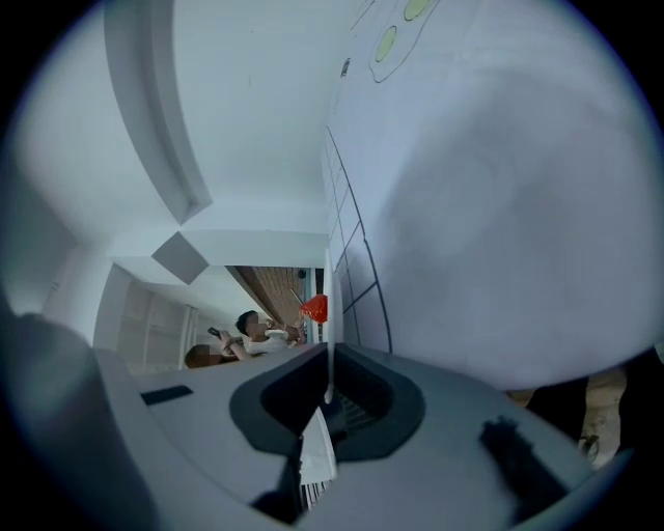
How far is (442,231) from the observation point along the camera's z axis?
0.169ft

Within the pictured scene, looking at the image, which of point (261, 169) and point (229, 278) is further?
point (229, 278)

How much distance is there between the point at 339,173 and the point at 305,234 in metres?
0.546

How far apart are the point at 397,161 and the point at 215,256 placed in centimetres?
105.6

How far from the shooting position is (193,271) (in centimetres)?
78.2

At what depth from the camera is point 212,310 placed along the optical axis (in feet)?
6.714

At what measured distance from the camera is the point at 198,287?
4.470 ft

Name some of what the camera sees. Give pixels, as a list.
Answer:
- plate [335,304]

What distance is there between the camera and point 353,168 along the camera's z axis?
154 millimetres

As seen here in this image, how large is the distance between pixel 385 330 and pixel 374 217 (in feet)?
0.245

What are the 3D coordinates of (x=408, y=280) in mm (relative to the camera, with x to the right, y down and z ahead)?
(35, 8, 70)

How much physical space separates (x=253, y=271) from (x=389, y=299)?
145.8 cm

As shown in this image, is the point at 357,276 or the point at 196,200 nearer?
the point at 357,276

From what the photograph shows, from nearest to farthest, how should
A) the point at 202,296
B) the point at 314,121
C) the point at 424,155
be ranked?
the point at 424,155, the point at 314,121, the point at 202,296

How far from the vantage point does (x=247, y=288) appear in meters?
1.443

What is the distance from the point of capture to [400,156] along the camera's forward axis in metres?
0.073

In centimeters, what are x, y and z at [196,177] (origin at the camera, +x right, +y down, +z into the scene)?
(-62.9, -39.3, 53.4)

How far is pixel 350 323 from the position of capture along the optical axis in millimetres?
144
